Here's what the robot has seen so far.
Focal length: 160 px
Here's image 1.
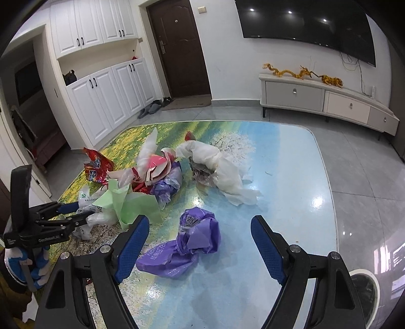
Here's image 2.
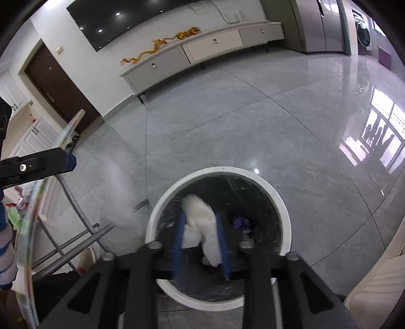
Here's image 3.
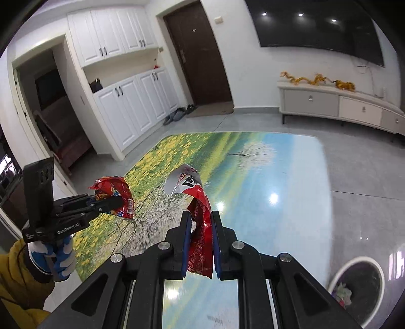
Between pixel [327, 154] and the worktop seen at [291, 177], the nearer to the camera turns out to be the worktop seen at [291, 177].
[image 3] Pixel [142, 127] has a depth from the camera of 2.0 m.
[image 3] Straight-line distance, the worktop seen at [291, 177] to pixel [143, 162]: 0.5 m.
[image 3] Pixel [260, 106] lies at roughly 1.6 m from the camera.
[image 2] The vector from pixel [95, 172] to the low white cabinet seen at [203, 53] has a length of 1.5 m.
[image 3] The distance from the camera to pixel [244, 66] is 1.4 m.
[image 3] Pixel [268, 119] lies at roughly 1.5 m from the camera.
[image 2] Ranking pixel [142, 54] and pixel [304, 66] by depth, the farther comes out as pixel [142, 54].
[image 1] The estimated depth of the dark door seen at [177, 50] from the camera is 1.9 m.
